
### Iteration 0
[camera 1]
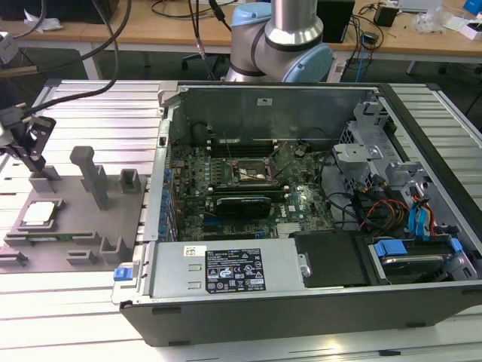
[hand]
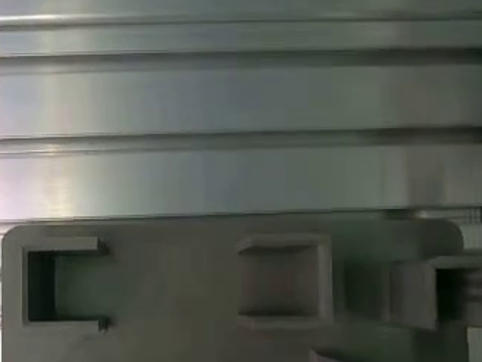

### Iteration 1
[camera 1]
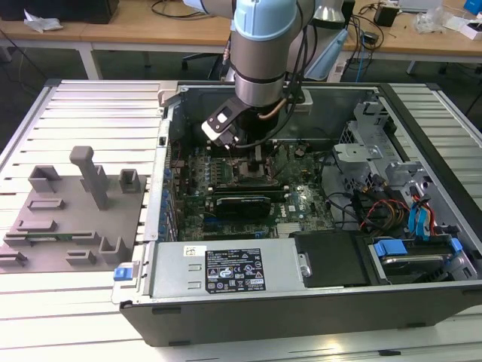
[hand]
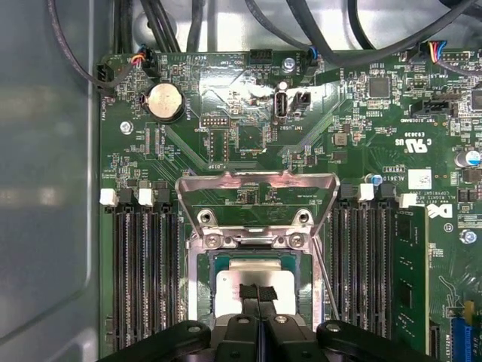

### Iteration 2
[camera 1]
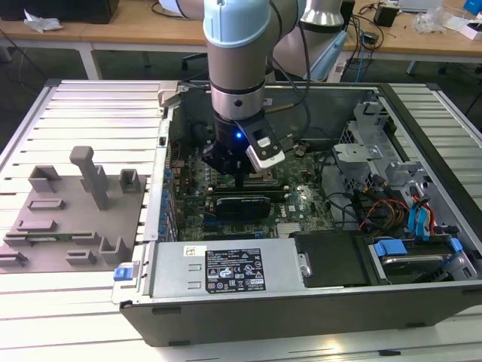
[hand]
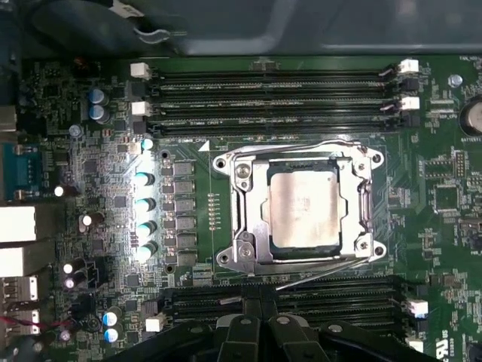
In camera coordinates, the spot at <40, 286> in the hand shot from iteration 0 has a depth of 23 centimetres.
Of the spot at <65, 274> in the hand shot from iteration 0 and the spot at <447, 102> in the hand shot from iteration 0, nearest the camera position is the spot at <65, 274> in the hand shot from iteration 0.
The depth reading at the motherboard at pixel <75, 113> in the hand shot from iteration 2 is 17 centimetres.
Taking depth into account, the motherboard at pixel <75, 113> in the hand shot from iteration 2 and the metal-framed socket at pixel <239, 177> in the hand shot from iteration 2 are 10 centimetres apart.
